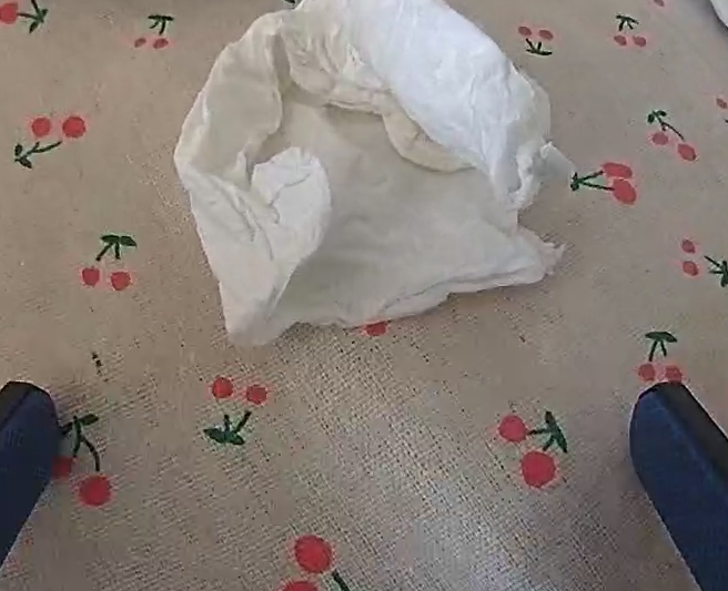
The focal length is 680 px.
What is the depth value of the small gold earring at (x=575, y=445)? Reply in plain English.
I don't see a small gold earring.

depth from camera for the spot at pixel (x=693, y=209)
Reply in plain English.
The spot at pixel (x=693, y=209) sits 5.8 inches from the camera.

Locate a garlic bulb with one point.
There isn't a garlic bulb in this view.

